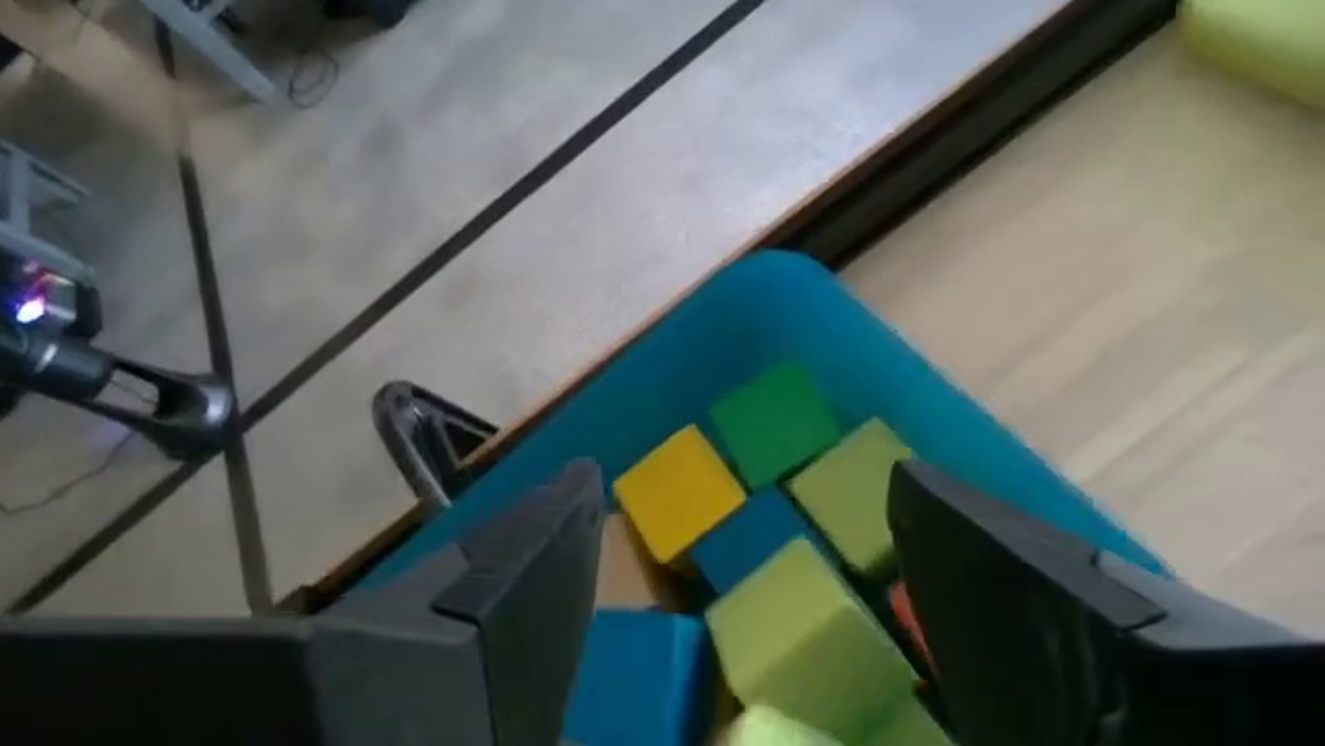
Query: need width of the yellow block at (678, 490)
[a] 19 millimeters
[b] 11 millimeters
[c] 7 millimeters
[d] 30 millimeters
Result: d
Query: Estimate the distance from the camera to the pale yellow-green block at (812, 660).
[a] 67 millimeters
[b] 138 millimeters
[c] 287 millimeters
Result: b
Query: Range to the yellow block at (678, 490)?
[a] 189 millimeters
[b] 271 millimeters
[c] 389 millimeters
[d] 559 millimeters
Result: a
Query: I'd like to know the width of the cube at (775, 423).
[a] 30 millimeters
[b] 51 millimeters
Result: a
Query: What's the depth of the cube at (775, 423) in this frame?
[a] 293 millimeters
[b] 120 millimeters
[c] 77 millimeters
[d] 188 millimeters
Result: d
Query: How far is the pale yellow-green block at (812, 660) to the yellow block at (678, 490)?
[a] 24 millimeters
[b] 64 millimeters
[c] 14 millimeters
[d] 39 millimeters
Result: b
